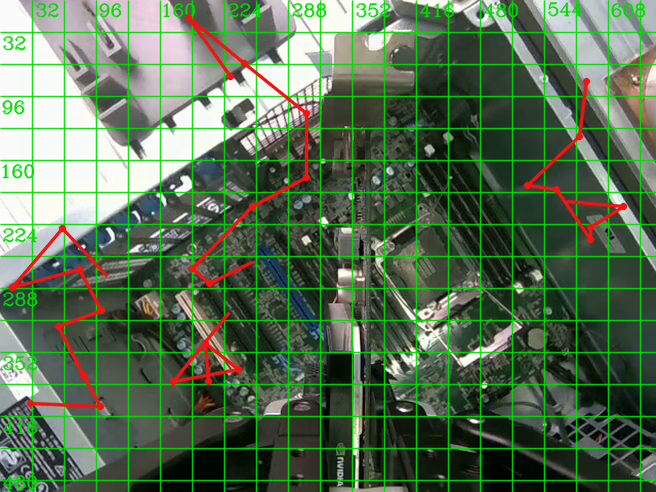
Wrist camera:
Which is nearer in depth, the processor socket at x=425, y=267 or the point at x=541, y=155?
point at x=541, y=155
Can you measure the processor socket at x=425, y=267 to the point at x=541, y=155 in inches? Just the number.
6
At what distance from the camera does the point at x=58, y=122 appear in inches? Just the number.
15
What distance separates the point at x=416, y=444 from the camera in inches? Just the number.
3
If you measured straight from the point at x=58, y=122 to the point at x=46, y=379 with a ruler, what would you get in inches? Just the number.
11
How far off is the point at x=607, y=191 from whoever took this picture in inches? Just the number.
9
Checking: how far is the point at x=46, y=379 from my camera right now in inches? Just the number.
9
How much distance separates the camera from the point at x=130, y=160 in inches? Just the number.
15
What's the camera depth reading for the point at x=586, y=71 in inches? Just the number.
16
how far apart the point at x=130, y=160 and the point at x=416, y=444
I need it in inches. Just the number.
15
